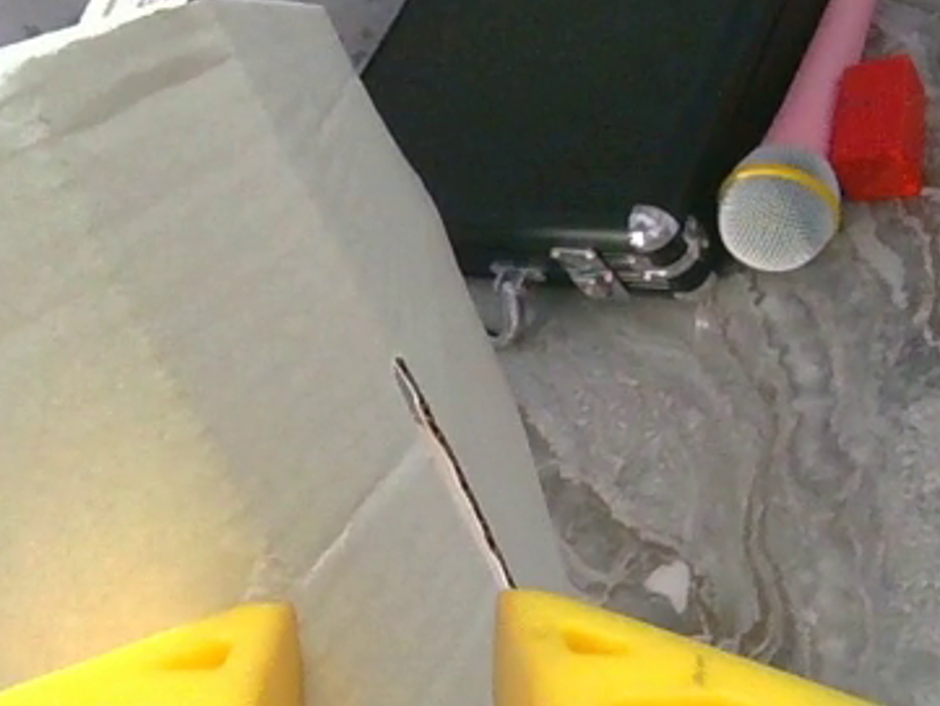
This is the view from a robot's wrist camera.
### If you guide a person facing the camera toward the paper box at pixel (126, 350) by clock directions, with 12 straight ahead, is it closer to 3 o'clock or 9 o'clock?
3 o'clock

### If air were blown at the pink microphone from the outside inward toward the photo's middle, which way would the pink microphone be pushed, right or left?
left

